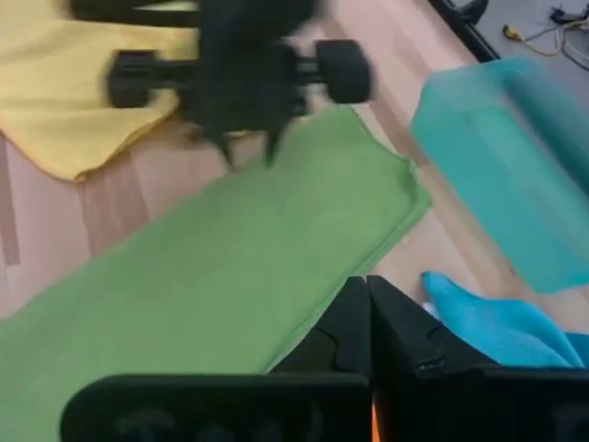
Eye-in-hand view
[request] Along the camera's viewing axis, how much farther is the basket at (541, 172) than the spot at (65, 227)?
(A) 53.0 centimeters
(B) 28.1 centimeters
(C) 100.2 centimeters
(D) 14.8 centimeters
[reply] D
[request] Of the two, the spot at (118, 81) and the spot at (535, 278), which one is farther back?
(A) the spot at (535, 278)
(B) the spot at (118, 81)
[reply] A
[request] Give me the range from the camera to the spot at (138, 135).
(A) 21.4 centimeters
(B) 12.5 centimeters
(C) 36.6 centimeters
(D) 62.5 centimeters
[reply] C
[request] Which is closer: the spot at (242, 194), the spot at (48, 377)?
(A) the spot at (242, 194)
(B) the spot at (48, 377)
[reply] B
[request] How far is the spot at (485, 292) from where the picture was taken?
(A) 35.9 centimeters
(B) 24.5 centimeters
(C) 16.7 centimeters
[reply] A
